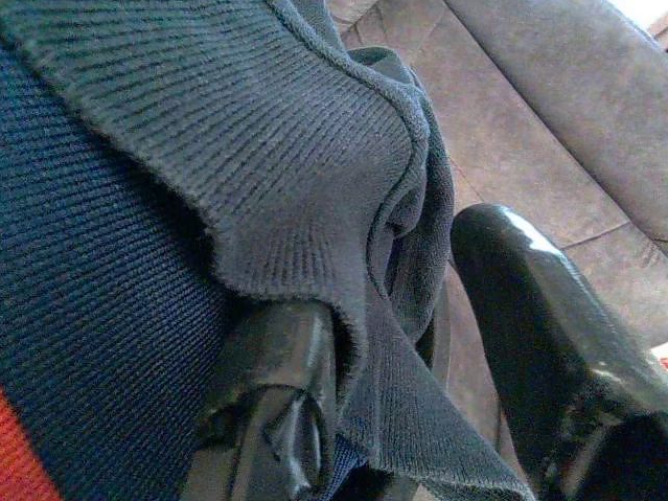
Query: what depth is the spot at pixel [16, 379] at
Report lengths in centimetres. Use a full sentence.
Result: The estimated depth of the spot at pixel [16, 379] from the camera is 6.1 centimetres.
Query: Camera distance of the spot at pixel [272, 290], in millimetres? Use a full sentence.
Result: The spot at pixel [272, 290] lies at roughly 68 millimetres from the camera.
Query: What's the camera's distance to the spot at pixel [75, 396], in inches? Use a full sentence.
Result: In camera coordinates, the spot at pixel [75, 396] has a depth of 2.6 inches.
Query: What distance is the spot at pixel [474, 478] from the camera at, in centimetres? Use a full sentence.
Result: The distance from the camera to the spot at pixel [474, 478] is 9.1 centimetres.
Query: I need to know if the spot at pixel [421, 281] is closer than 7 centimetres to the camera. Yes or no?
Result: no
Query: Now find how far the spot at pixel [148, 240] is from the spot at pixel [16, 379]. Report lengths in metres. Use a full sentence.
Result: distance from the spot at pixel [16, 379] to the spot at pixel [148, 240] is roughly 0.026 metres
